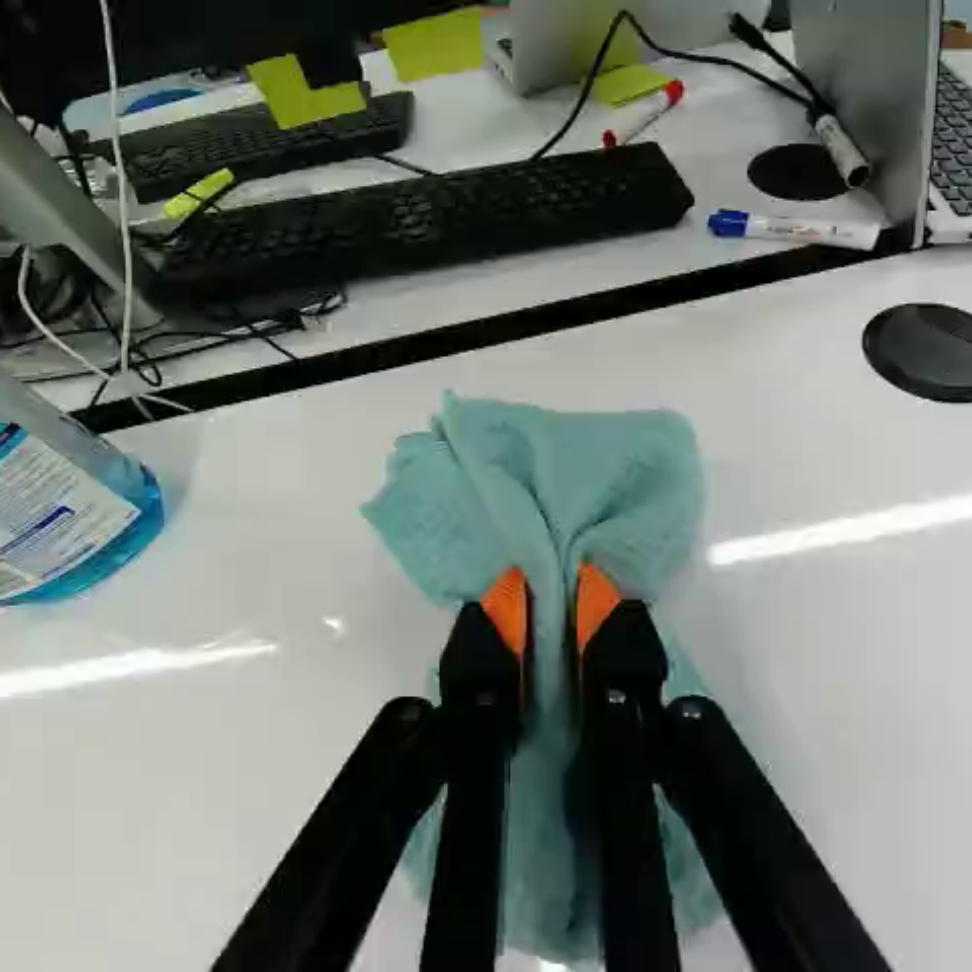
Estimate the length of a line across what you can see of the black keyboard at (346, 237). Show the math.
Actual size: about 42.9 cm
Edge pixels: (160, 269), (679, 180)
Size in the image = sqrt((679 - 160)^2 + (269 - 180)^2) = 527 px
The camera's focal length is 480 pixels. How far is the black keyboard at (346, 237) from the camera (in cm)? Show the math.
Distance = focal length * actual size / size in the image = 480 * 42.9 / 527 = 39.1 cm
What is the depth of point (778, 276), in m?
0.375
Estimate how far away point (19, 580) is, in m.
0.266
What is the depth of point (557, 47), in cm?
50.5
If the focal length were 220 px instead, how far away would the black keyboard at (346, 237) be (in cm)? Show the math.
Distance = focal length * actual size / size in the image = 220 * 42.9 / 527 = 17.9 cm
